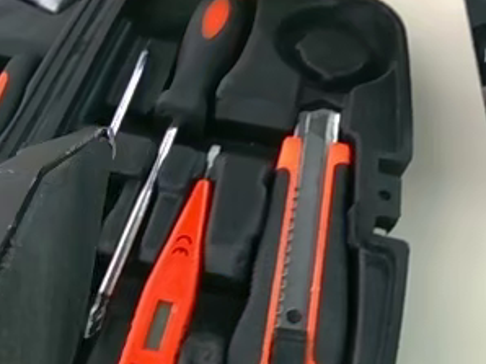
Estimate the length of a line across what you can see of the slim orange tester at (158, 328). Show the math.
Actual size ≈ 1.7 cm
Edge pixels: (133, 320), (184, 336)
Apparent size = √((184 - 133)² + (336 - 320)²) = 53 px
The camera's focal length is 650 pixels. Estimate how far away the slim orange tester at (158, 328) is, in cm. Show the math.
Distance from the camera = focal length · actual size / apparent size = 650 · 1.7 / 53 = 20.8 cm
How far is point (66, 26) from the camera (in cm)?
29.3
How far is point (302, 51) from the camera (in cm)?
31.1
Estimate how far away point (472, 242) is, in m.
0.268
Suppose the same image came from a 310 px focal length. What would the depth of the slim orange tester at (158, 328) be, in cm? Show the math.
Distance from the camera = focal length · actual size / apparent size = 310 · 1.7 / 53 = 9.9 cm
